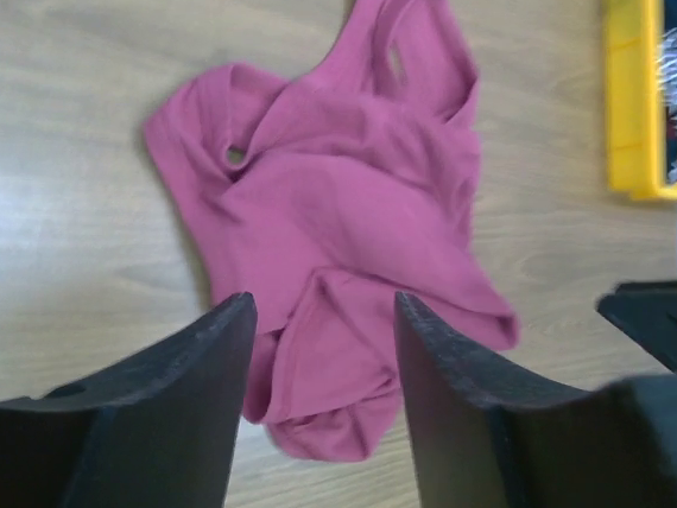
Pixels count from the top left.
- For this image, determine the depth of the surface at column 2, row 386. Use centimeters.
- 24.4 cm
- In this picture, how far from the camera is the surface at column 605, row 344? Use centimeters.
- 56.0 cm
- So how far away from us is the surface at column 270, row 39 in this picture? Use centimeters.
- 33.1 cm
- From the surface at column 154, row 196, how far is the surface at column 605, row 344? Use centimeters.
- 53.7 cm
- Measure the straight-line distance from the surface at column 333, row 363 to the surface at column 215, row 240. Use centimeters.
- 11.6 cm
